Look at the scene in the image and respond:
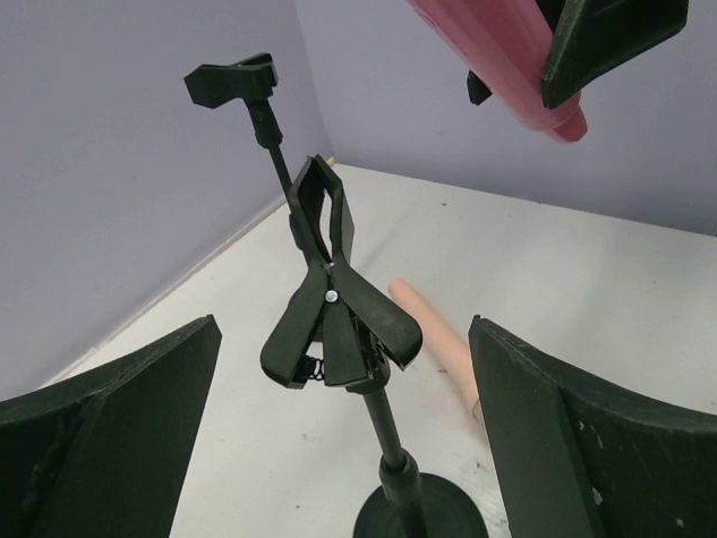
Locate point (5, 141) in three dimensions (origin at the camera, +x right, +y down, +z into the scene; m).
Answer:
(-0.395, -0.143, 0.495)

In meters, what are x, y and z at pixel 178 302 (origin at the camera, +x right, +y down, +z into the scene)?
(-0.267, 0.051, 0.658)

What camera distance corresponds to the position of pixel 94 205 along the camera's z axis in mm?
587

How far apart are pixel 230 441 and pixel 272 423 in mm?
47

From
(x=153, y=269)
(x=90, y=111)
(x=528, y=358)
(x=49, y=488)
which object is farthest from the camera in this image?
(x=153, y=269)

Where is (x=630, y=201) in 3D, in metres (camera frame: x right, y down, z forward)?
(0.388, -0.097, 0.624)

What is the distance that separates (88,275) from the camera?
60.3cm

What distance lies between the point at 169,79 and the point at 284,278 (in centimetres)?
32.1

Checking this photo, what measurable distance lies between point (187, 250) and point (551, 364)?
27.39 inches

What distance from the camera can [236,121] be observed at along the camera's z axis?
28.56 inches

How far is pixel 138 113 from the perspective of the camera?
0.602 m

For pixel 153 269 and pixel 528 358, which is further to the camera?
pixel 153 269

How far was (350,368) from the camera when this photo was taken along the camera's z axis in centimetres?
13.8

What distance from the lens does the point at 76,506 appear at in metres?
0.076

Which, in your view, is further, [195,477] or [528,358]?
[195,477]

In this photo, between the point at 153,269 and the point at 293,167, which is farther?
the point at 293,167

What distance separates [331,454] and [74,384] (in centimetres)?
37.5

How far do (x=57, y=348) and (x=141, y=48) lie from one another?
41.5 cm

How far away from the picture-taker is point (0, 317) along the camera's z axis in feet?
1.749

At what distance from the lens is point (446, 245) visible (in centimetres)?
63.4

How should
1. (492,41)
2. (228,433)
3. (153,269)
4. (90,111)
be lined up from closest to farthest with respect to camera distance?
1. (492,41)
2. (228,433)
3. (90,111)
4. (153,269)

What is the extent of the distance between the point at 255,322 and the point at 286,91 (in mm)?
435

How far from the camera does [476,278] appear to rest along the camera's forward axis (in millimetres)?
573
